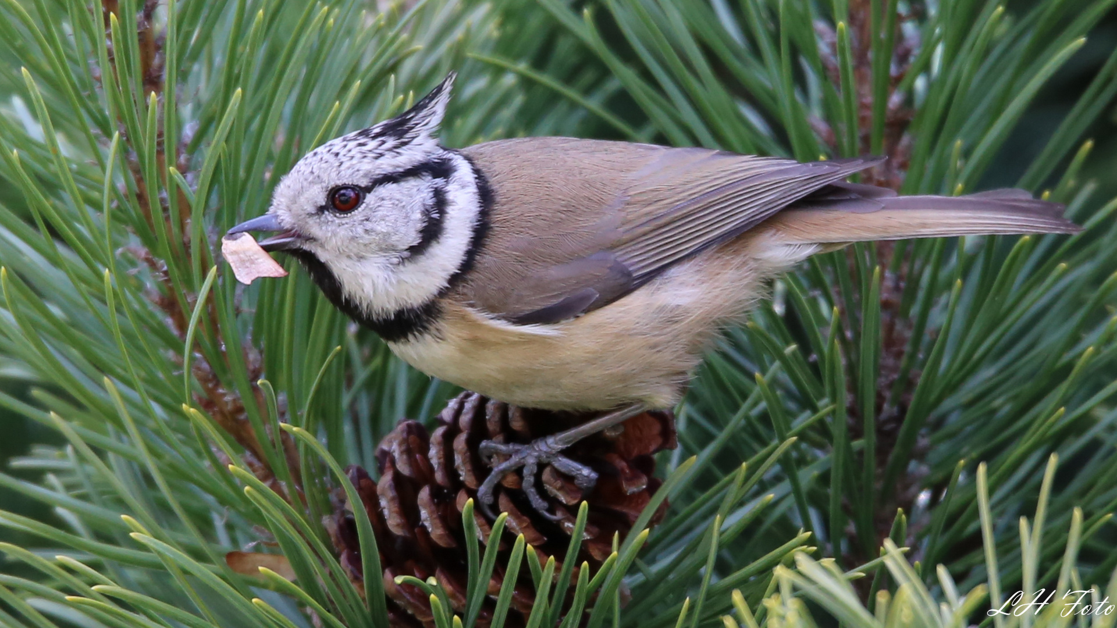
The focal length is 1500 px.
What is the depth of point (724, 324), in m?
0.206
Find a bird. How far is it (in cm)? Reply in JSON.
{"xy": [575, 254], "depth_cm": 20.7}
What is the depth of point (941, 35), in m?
0.179
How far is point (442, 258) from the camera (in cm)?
20.5
